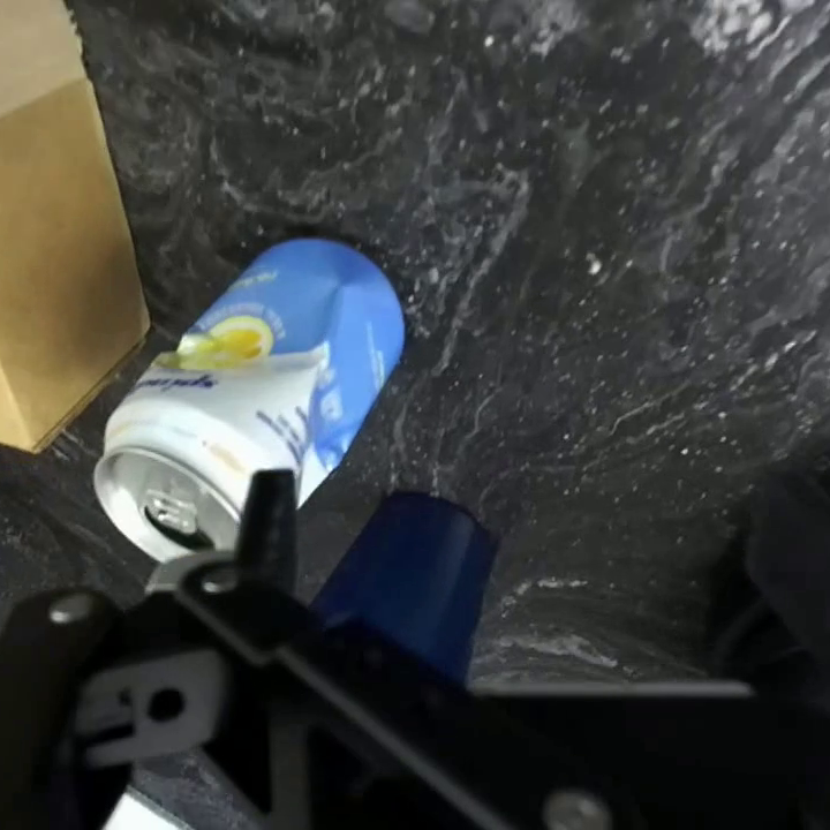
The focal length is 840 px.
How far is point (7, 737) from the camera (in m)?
0.085
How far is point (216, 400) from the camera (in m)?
0.242
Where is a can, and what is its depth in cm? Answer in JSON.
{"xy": [248, 401], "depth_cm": 24.2}
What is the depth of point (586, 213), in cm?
26.4
